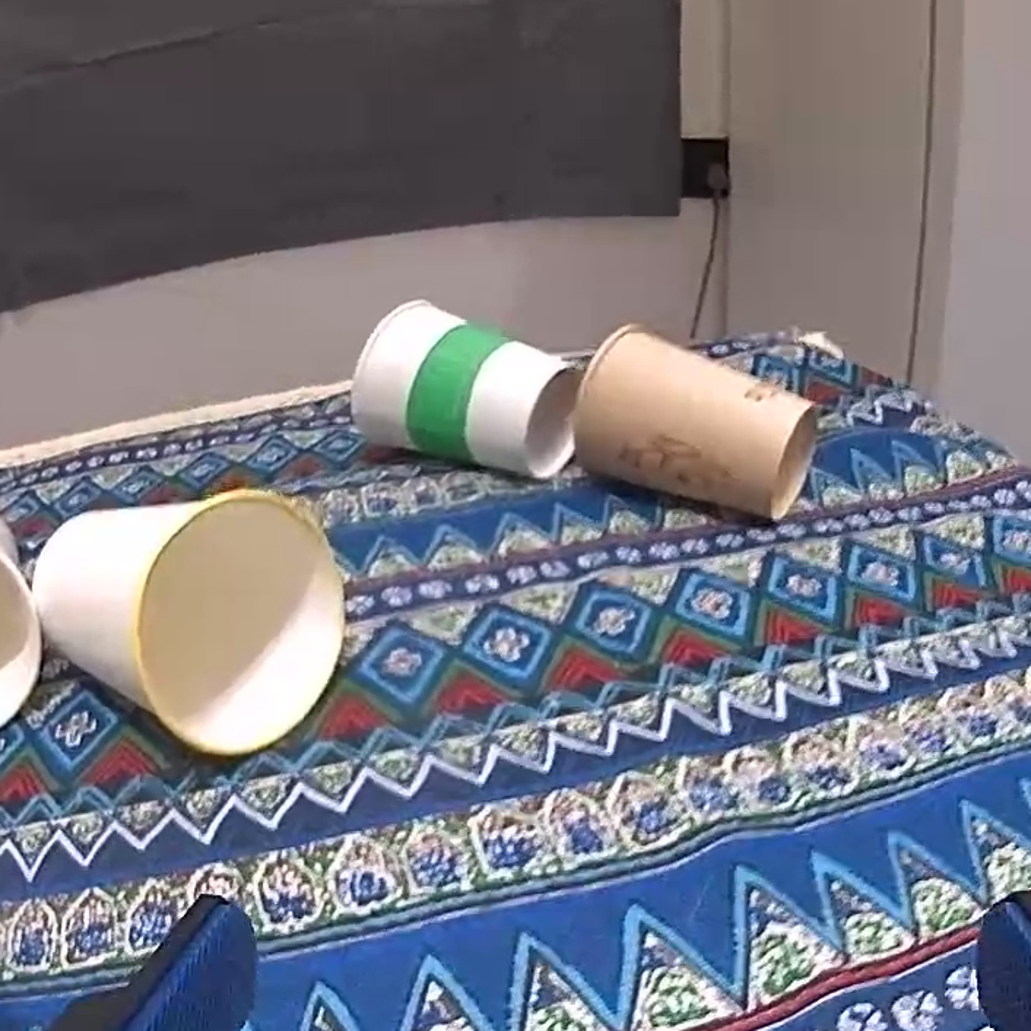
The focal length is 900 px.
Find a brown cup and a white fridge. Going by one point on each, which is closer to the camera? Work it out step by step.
Brown cup: at (668, 419), depth ≈ 34.9 cm
White fridge: at (984, 57), depth ≈ 63.0 cm
Depths: 34.9 < 63.0
Answer: brown cup
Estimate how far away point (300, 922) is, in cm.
19.8
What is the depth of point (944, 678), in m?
0.275
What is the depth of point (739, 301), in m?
1.188
